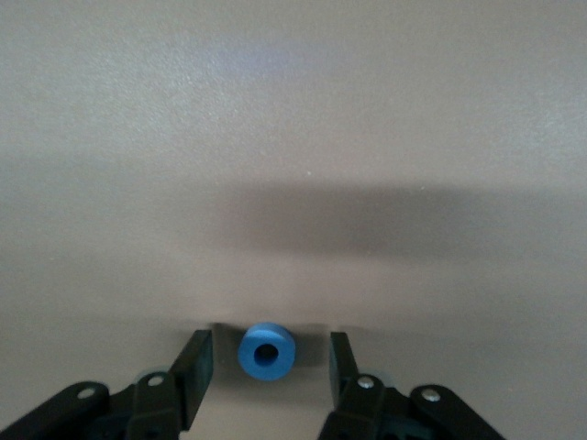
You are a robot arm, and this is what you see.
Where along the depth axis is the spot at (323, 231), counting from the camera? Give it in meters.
0.155
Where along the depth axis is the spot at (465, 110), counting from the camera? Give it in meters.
0.145
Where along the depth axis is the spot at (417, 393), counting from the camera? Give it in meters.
0.107
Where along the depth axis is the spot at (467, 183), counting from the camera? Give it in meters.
0.150
